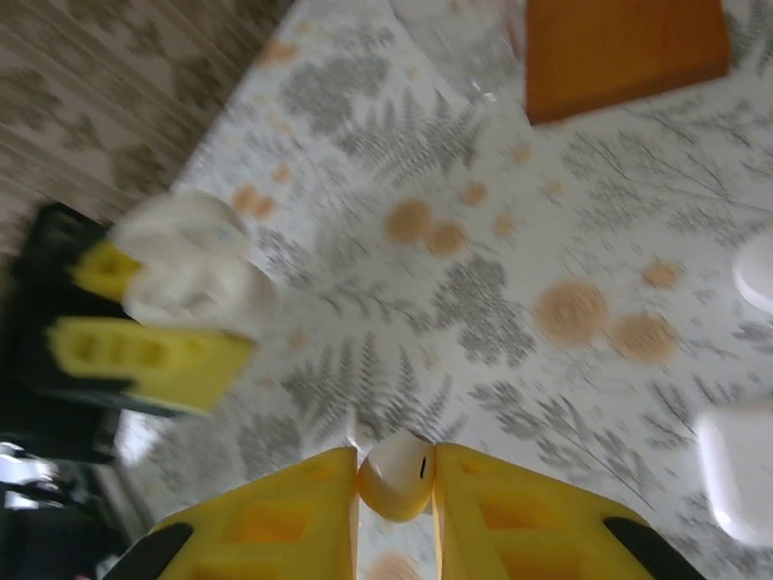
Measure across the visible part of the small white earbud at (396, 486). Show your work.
Real size ≈ 1.6 cm
Edges: (396, 433), (396, 521)
Size in the image = 521 - 433 = 88 px
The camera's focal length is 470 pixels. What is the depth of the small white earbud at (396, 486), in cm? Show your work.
Distance from the camera = focal length × real size / size in the image = 470 × 1.6 / 88 = 8.5 cm
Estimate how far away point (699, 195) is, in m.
0.267
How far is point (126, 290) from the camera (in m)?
0.169
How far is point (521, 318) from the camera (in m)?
0.295
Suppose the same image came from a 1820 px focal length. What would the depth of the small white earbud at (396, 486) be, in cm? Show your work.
Distance from the camera = focal length × real size / size in the image = 1820 × 1.6 / 88 = 33.1 cm
